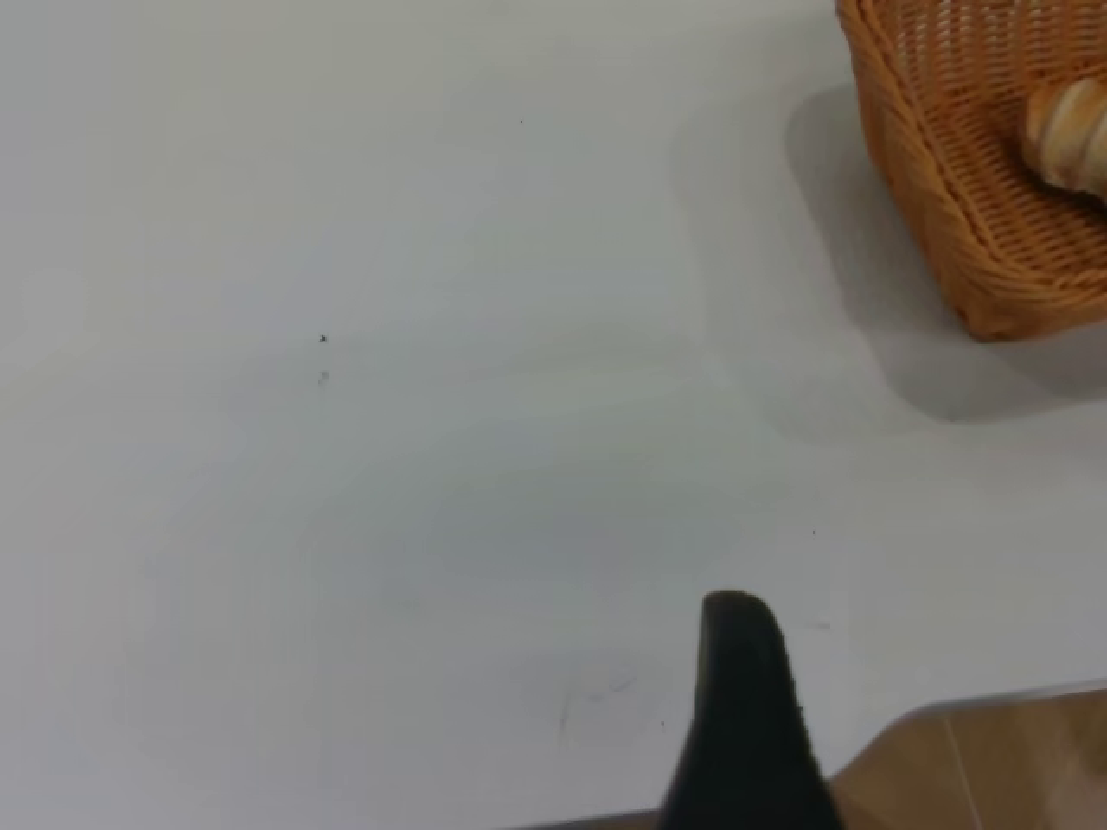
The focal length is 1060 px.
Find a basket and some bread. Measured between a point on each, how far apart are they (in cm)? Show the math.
Basket: pixel (947, 70), depth ≈ 52.9 cm
Bread: pixel (1066, 116), depth ≈ 48.2 cm
Offset across the image ≈ 5.2 cm
Depth offset = 52.9 - 48.2 = 4.7 cm
Straight-line distance = √(offset across the image² + depth offset²) = √(5.2² + 4.7²) = 7.0 cm
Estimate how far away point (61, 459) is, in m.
0.48
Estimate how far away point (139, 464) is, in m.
0.48
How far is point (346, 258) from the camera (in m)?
0.53
